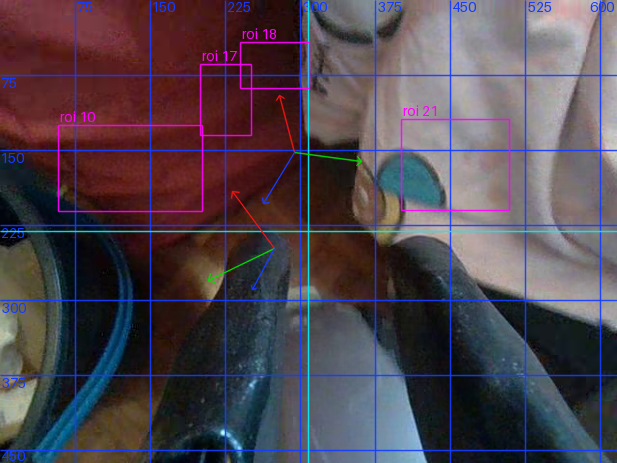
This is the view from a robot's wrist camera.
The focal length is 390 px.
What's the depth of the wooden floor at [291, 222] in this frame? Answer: Roughly 555 mm
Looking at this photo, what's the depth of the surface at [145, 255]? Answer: Roughly 528 mm
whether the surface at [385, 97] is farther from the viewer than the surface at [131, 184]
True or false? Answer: False
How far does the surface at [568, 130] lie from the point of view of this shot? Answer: Roughly 198 mm
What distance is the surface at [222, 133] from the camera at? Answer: Roughly 401 mm
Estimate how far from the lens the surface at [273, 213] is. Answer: Roughly 555 mm
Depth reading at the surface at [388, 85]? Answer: Roughly 233 mm
